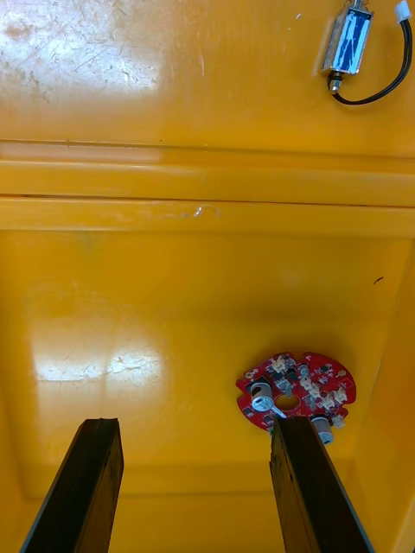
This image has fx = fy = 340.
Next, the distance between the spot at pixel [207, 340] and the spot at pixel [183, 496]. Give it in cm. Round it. 17 centimetres
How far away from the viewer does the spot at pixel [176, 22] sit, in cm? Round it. 18 centimetres
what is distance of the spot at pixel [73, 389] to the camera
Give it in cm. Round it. 27 centimetres
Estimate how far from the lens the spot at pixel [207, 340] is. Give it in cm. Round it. 25 centimetres
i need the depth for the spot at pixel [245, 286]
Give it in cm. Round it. 24 centimetres
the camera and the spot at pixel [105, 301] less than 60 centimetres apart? Yes
